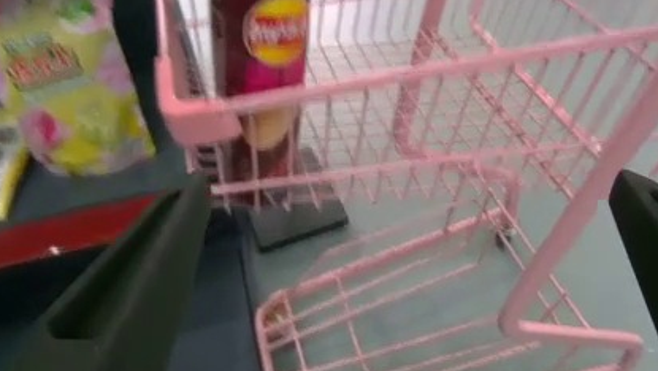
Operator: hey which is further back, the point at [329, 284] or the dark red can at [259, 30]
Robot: the point at [329, 284]
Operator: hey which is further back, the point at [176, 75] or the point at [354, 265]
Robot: the point at [354, 265]
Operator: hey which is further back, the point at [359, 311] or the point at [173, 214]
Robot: the point at [359, 311]
